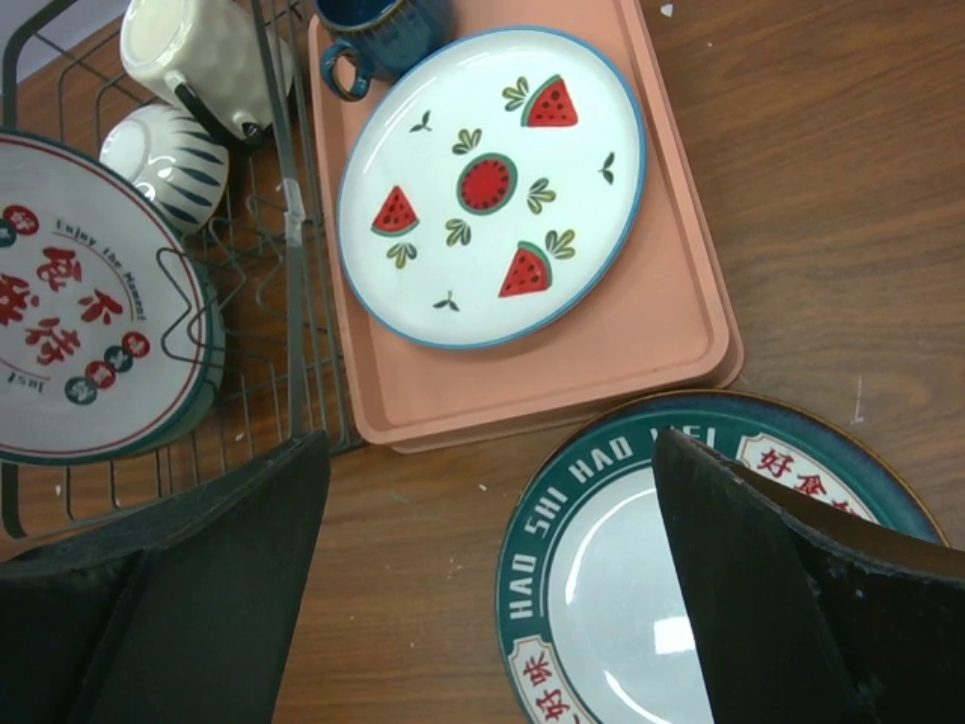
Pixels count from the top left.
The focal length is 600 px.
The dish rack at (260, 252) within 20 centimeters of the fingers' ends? No.
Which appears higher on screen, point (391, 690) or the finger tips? The finger tips.
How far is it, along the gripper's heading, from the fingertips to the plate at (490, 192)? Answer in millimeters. 239
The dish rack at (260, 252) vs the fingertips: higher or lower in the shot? Higher.
